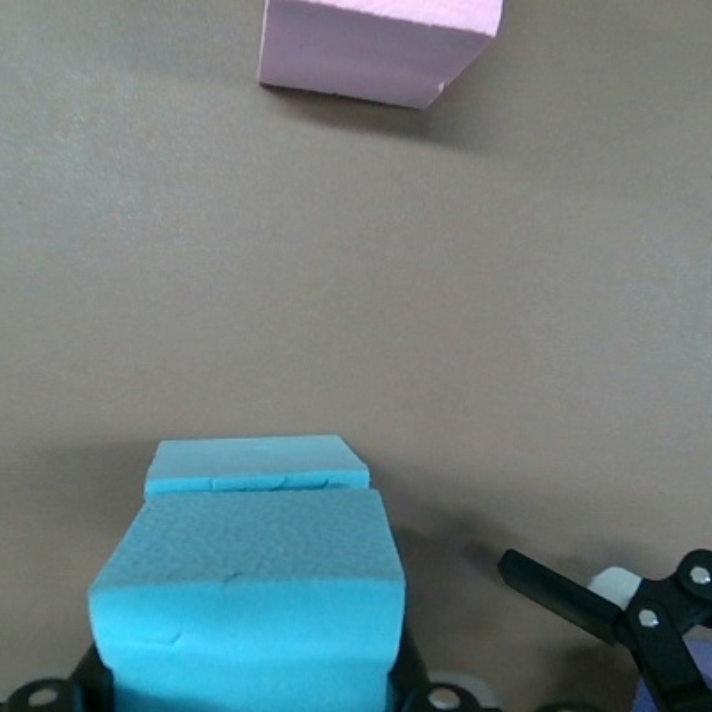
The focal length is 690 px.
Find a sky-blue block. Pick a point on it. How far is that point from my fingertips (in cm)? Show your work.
Where the fingertips would meet: at (260, 637), depth ≈ 16.4 cm
Sky-blue block: at (249, 609), depth ≈ 11.8 cm
Forward = object depth - fingertip depth = 11.8 - 16.4 = -4.6 cm
Right of the fingertips ≈ 0.1 cm
Down from the fingertips ≈ -2.2 cm
Distance = √(forward² + right² + down²) = √((-4.6)² + 0.1² + (-2.2)²) = 5.1 cm
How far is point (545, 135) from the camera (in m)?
0.238
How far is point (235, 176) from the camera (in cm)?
22.8
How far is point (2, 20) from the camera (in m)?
0.215
